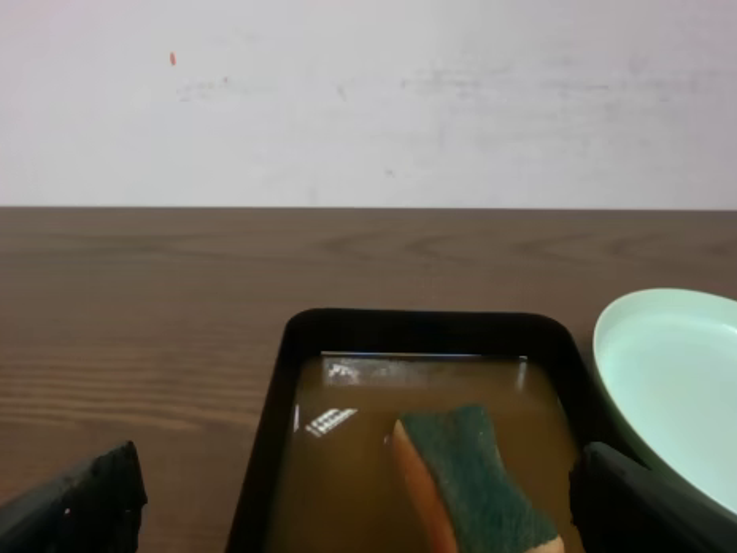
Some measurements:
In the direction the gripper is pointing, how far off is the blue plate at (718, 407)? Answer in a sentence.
In the gripper's forward direction, the gap from the tips to the blue plate at (718, 407) measures 6.8 inches.

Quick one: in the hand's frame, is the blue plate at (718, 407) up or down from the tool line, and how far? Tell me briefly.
It's 5.0 inches down.

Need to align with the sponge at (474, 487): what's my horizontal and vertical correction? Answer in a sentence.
Lining the jaws up with the sponge at (474, 487) requires a translation of 2.1 inches to the right and 4.5 inches down.

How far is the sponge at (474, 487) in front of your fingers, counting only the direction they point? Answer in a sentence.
In the gripper's forward direction, the gap from the tips to the sponge at (474, 487) measures 4.0 inches.

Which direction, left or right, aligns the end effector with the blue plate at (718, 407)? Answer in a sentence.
To bring the tool in line with the blue plate at (718, 407), nudge it right.

